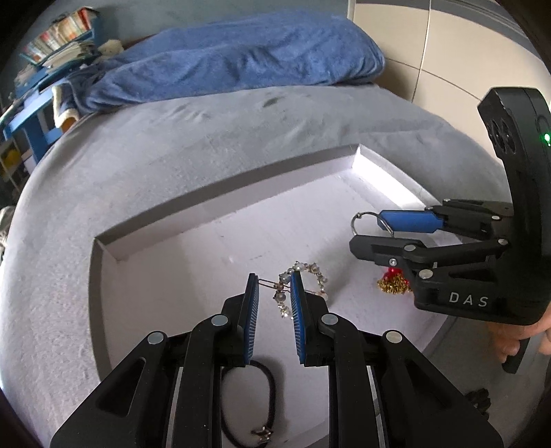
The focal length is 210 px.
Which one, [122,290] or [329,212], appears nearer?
[122,290]

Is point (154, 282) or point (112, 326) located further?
point (154, 282)

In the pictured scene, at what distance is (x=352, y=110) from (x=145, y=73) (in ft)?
2.33

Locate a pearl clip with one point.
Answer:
(303, 282)

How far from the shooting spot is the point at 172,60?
1.721ft

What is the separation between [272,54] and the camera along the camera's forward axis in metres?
0.63

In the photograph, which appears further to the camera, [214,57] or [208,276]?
[214,57]

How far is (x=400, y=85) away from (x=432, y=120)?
93.7 cm

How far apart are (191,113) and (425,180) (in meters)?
0.47

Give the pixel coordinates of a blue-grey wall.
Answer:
[206,10]

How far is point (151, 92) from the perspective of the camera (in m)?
0.54

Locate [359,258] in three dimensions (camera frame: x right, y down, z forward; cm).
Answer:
(6.0, 2.2, 14.4)

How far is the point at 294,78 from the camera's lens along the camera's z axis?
652mm

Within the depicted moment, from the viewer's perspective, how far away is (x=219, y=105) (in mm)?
439

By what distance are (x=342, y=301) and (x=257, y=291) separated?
7.0 cm

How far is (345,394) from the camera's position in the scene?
4.2 cm

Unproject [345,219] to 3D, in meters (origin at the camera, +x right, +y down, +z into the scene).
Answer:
(0.065, -0.008, 0.193)

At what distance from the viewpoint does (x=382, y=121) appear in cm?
41.9

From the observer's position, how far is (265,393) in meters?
0.10
